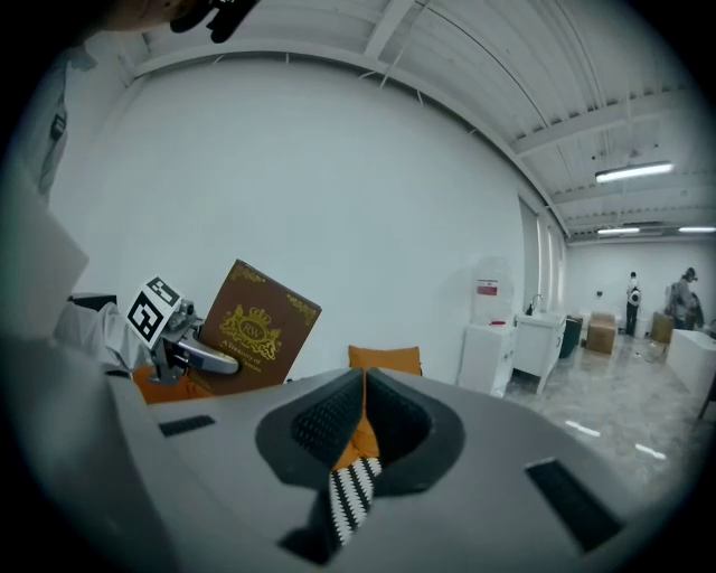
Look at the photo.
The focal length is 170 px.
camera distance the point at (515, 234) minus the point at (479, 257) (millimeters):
264
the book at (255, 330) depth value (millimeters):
229
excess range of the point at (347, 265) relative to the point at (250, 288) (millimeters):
596
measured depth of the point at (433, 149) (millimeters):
1016
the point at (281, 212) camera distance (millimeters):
709
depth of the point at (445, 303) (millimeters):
1056
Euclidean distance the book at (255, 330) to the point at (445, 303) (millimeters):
1101
